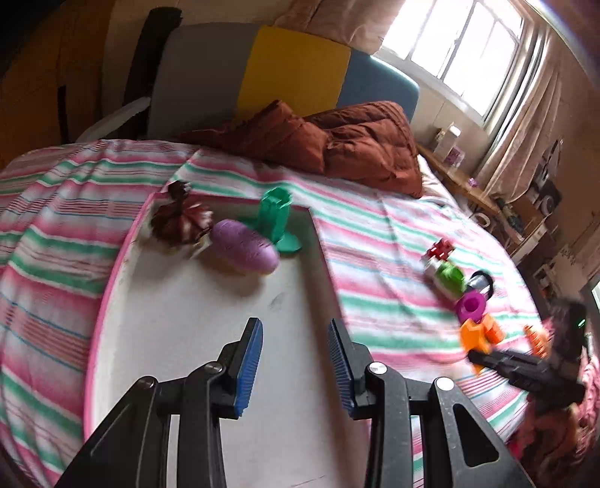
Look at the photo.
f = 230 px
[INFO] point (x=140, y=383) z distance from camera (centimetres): 6
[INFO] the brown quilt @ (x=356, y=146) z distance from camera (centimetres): 40
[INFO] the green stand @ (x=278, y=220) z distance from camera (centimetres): 22
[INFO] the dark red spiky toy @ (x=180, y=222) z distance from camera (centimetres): 19
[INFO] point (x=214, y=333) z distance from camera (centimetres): 17
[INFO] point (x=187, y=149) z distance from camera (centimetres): 34
